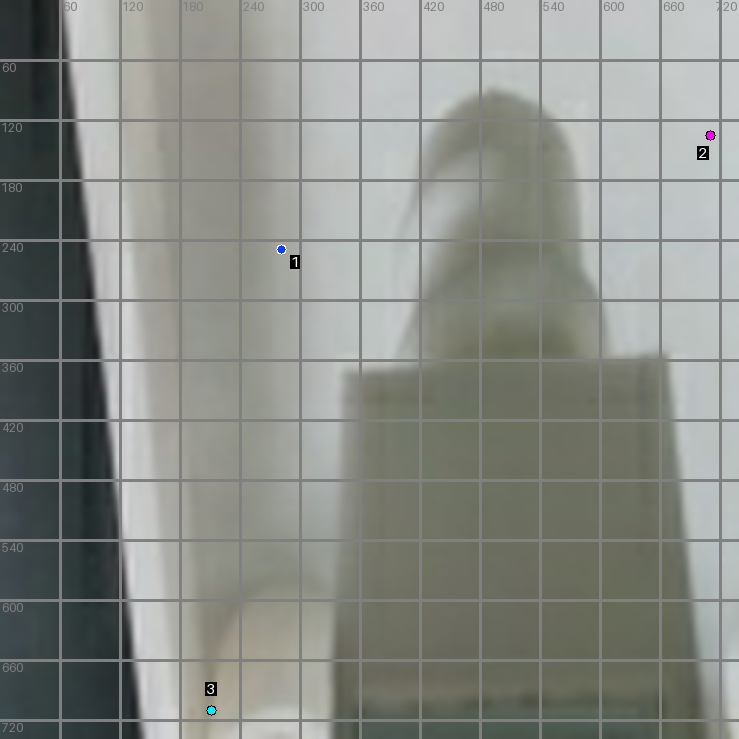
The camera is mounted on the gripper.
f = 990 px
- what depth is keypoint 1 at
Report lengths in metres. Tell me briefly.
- Keypoint 1 has a depth from the camera of 0.199 m.
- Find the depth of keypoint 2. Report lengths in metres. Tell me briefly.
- Keypoint 2 appears at a camera distance of 0.190 m.
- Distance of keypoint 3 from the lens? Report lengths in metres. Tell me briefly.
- The camera is separated from keypoint 3 by 0.211 m.
